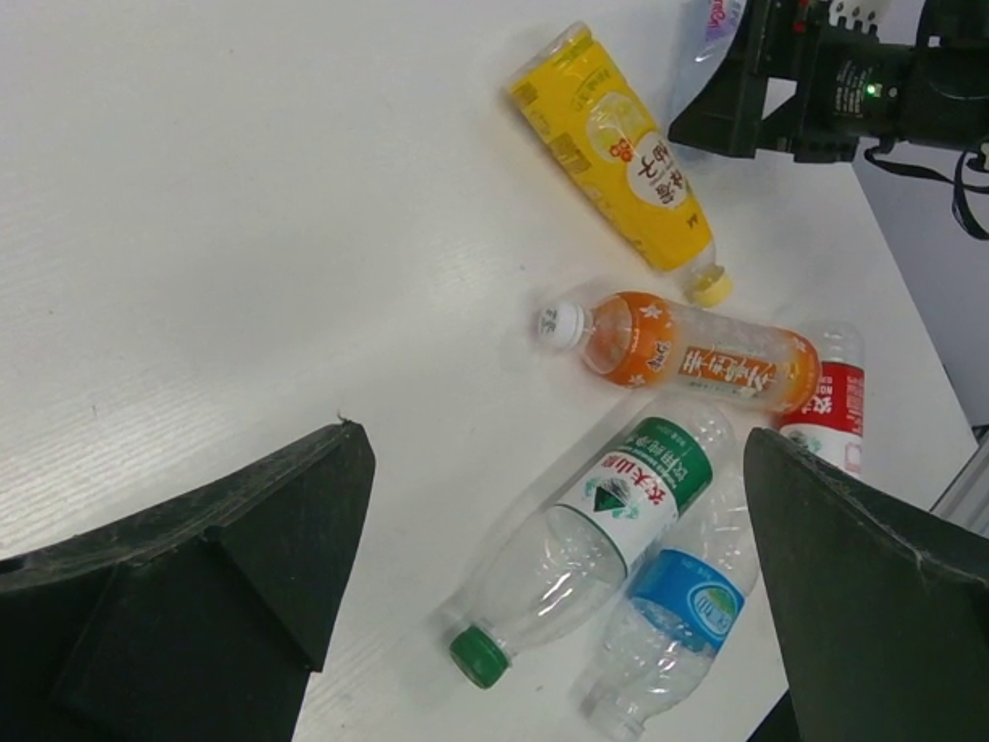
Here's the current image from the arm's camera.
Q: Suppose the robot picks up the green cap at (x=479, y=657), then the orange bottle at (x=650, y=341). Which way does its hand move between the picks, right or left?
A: Right
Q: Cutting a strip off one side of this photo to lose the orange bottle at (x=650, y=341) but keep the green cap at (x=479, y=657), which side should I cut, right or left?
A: Right
